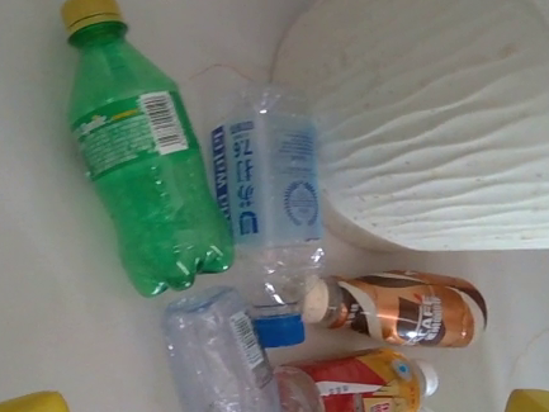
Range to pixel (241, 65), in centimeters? 36.4
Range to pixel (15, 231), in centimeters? 25.9
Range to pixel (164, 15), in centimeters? 33.3
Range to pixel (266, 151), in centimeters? 29.7
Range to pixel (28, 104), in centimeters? 27.4
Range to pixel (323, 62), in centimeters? 32.3
